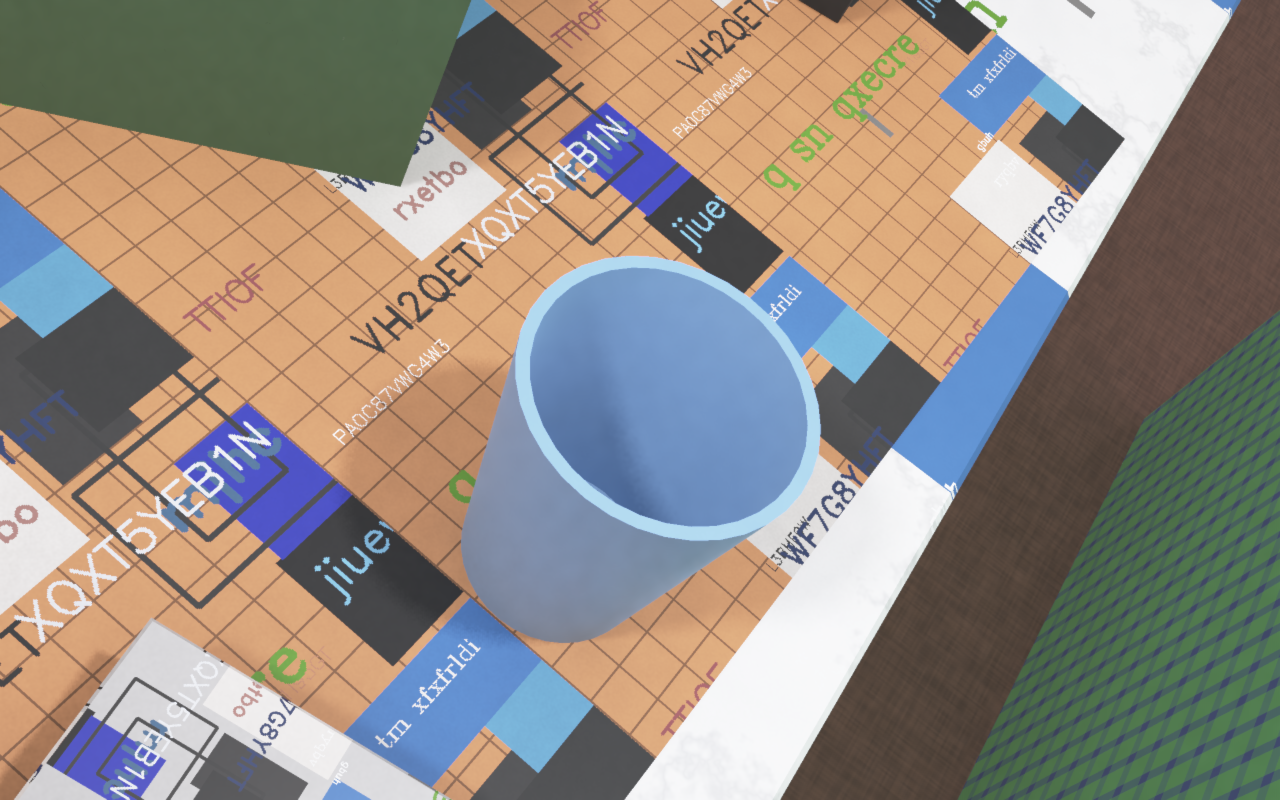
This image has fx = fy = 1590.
Input: For this image, determine the depth of the cup at column 643, row 432.
(1) 15 inches
(2) 33 inches
(3) 22 inches
Output: 1
Input: How far is it from the point at column 895, row 669 over to the point at column 568, row 375?
(1) 75 inches
(2) 46 inches
Output: 2
Input: Estimate the distance from the camera to the point at column 882, row 24.
(1) 21 inches
(2) 31 inches
Output: 1
Input: How far is the point at column 128, row 18 from me, looking through this camera?
(1) 64 inches
(2) 31 inches
(3) 15 inches
Output: 3
Input: What's the range from the camera to the point at column 132, row 119?
(1) 29 inches
(2) 9 inches
(3) 53 inches
(4) 16 inches
Output: 4
Input: Assess if the point at column 895, row 669 is at a larger distance from the camera than the point at column 568, row 375.
(1) No
(2) Yes
Output: 2
